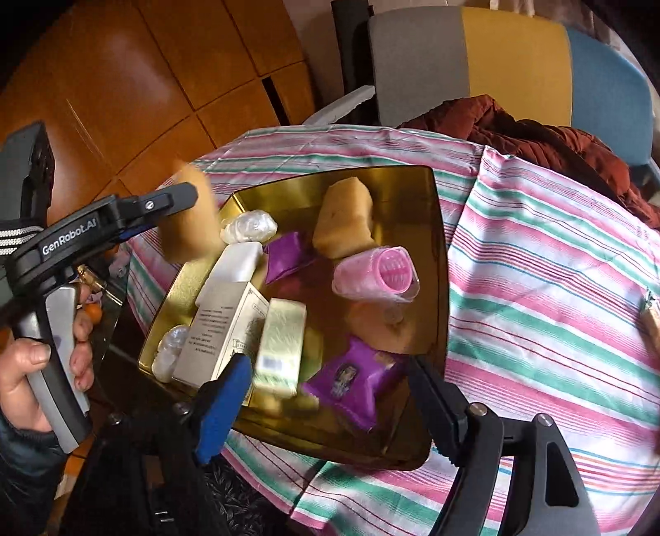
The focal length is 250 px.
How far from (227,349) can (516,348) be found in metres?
0.230

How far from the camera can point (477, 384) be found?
6.31 inches

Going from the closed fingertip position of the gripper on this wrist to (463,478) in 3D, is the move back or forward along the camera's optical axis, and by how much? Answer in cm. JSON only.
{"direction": "back", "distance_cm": 8.6}

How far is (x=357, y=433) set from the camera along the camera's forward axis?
17.1 cm

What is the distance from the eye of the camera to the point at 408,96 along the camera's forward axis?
72.2 centimetres

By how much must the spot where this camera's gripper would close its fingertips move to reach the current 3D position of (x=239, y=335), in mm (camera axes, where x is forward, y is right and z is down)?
(57, -70, -1)

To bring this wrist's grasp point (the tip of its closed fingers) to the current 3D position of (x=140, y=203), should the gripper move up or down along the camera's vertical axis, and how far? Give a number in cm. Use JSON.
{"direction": "up", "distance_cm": 8.6}

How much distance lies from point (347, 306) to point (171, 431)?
19.0 centimetres

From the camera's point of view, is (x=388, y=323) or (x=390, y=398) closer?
(x=390, y=398)

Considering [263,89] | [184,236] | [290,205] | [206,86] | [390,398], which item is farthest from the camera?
[263,89]

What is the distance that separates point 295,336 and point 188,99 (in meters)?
1.027

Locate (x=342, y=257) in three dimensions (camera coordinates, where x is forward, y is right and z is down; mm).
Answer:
(269, 15, -34)

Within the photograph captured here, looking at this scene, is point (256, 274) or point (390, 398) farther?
point (256, 274)

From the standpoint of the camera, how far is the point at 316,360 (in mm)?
213

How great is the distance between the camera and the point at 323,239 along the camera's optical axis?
0.239 m

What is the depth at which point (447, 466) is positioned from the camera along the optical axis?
132 millimetres

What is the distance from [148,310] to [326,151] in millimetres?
424

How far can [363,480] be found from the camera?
0.143m

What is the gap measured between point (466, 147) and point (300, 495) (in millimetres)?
506

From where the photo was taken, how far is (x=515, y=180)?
265 mm

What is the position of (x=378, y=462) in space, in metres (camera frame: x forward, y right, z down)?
(0.126, 0.031, 0.106)

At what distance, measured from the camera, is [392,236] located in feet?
0.871

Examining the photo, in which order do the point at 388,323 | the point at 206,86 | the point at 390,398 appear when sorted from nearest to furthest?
the point at 390,398, the point at 388,323, the point at 206,86

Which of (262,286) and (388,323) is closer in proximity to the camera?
(388,323)

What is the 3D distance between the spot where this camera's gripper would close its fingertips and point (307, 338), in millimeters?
101

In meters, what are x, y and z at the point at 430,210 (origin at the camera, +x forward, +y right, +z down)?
(0.258, 0.113, -0.088)

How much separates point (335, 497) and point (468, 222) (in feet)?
0.976
